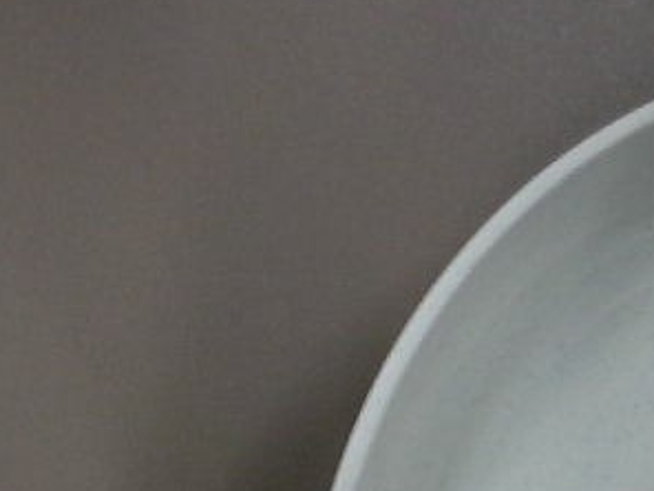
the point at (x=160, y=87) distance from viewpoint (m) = 0.174
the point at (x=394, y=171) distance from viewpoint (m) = 0.179
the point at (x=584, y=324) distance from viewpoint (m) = 0.175
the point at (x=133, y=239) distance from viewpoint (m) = 0.169
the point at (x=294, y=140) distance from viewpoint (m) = 0.176
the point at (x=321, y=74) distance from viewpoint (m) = 0.179
